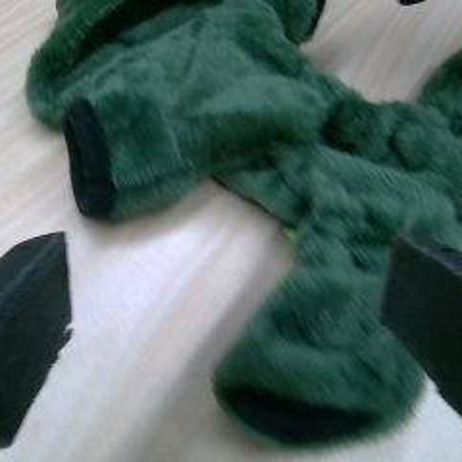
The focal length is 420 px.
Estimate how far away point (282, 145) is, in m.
0.184
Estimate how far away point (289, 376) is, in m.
0.130
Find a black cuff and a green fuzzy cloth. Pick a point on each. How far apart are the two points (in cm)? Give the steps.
Black cuff: at (93, 185), depth ≈ 17.0 cm
Green fuzzy cloth: at (183, 93), depth ≈ 17.9 cm
Gap in the image plane ≈ 5.5 cm
Depth gap = 17.9 - 17.0 = 0.9 cm
Distance = √(gap in the image plane² + depth gap²) = √(5.5² + 0.9²) = 5.6 cm
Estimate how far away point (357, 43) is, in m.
0.263
